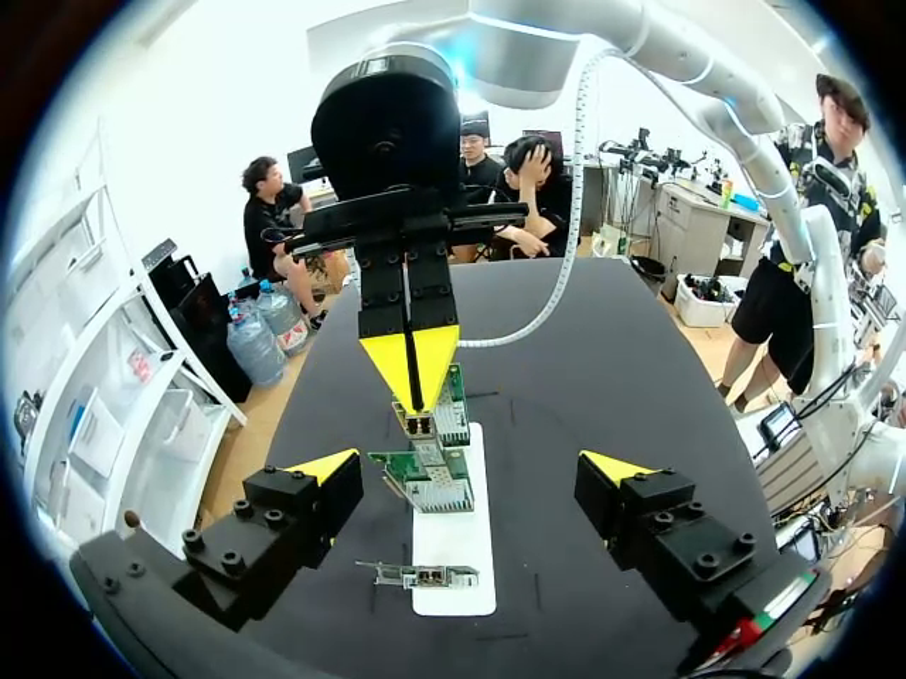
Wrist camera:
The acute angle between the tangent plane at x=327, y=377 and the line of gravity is 90°.
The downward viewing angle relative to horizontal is 41°.
